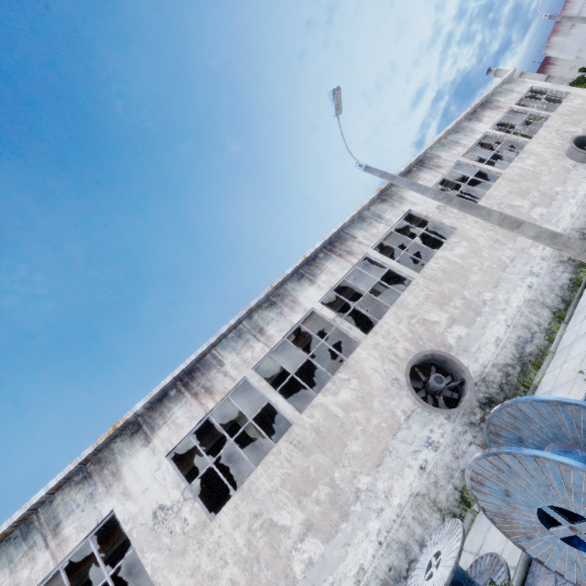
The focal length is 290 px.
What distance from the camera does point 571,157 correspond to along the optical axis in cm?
1709

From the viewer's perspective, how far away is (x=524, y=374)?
10.5m

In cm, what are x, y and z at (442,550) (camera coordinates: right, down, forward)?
(309, 533, 605)

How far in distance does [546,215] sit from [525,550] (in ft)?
53.9

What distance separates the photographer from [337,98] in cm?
1005

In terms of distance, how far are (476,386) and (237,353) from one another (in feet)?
29.5

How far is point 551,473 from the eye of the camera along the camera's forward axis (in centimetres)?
298

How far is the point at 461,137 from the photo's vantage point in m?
19.5

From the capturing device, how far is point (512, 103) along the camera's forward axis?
2142 centimetres

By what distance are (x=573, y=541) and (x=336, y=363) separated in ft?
90.1

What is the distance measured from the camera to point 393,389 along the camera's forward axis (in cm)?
1062

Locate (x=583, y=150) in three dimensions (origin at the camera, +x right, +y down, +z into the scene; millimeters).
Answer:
(16356, -8010, 16484)

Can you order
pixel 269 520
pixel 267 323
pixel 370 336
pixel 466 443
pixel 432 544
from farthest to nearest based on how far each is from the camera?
1. pixel 267 323
2. pixel 370 336
3. pixel 466 443
4. pixel 269 520
5. pixel 432 544

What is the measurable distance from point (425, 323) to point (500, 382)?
3.16m

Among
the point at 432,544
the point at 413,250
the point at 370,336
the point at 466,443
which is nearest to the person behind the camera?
the point at 432,544

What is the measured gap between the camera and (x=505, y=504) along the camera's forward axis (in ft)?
11.9

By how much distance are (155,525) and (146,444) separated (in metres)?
2.42

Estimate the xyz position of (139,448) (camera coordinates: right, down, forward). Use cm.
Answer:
(-539, 545, 1030)

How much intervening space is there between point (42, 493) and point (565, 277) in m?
21.2

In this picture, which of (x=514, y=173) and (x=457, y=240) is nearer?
(x=457, y=240)

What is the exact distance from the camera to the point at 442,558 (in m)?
5.83

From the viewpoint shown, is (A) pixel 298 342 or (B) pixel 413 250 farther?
(B) pixel 413 250

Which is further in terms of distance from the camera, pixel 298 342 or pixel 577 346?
pixel 298 342
